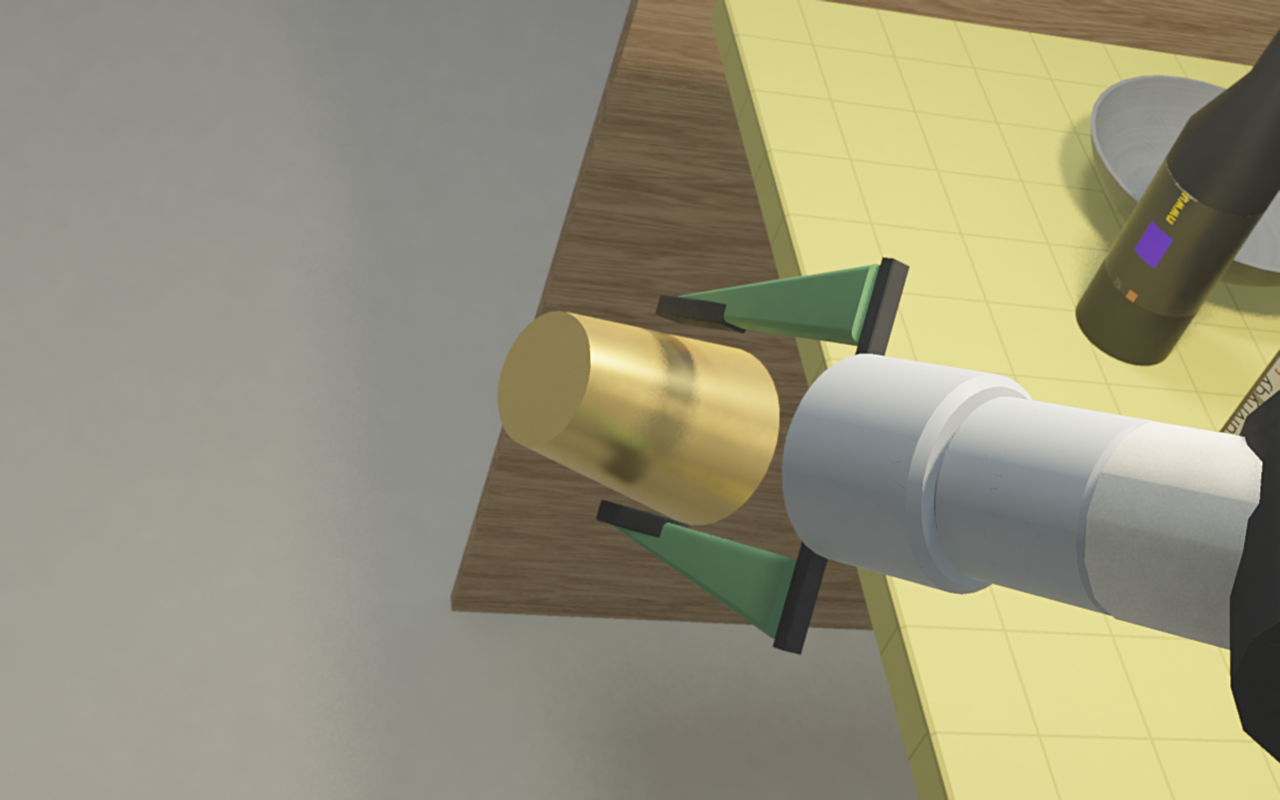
[request] Checking: how far is the spot at (1110, 257) from my camera right now? No need to be exact. Answer in a sentence.
[reply] The camera sees the spot at (1110, 257) at a depth of 99 cm.
[request] Checking: how far is the spot at (824, 267) from my camera right now? No need to be exact. Answer in a sentence.
[reply] The camera sees the spot at (824, 267) at a depth of 99 cm.
[request] Checking: how far is the cup at (642, 412) from my camera right now? No need to be exact. Answer in a sentence.
[reply] The camera sees the cup at (642, 412) at a depth of 63 cm.
[request] Checking: how far is the spot at (1269, 79) from my camera right now? No need to be exact. Answer in a sentence.
[reply] The camera sees the spot at (1269, 79) at a depth of 89 cm.
[request] Checking: how far is the spot at (592, 470) from my camera right now? No need to be exact. Answer in a sentence.
[reply] The camera sees the spot at (592, 470) at a depth of 64 cm.
[request] Checking: how far is the spot at (903, 525) from my camera right now? No need to be exact. Answer in a sentence.
[reply] The camera sees the spot at (903, 525) at a depth of 52 cm.
